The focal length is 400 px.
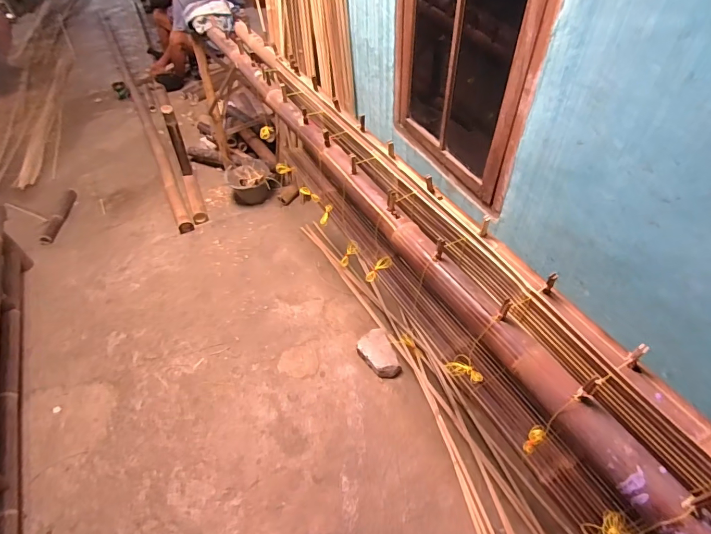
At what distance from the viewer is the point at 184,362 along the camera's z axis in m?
1.746

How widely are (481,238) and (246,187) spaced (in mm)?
1726

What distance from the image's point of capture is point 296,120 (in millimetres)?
1287

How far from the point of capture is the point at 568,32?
0.853 metres

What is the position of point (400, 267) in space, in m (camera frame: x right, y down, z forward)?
(0.143, 0.001, 1.299)

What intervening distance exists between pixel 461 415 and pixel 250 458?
2.593 ft

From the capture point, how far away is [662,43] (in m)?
0.705

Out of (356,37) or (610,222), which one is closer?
(610,222)

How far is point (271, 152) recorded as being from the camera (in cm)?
262.8

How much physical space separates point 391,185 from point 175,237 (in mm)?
1643

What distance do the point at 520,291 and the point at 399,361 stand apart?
2.985 feet

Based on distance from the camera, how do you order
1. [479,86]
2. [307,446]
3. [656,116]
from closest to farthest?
[656,116], [307,446], [479,86]

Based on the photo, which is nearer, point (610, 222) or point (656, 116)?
point (656, 116)

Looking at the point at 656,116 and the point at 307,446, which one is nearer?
the point at 656,116

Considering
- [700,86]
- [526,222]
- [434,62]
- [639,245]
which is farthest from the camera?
[434,62]

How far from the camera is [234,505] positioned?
4.456 feet

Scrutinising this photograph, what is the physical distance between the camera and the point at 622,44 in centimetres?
76.0

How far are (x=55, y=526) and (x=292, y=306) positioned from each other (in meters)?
1.121

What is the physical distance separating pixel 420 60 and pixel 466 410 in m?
2.036

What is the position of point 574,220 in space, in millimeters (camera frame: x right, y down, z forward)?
(559, -118, 1034)

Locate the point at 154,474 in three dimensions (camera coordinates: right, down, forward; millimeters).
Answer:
(-713, 733, 1431)

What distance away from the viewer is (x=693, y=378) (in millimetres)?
917

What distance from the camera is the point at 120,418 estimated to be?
159.8cm
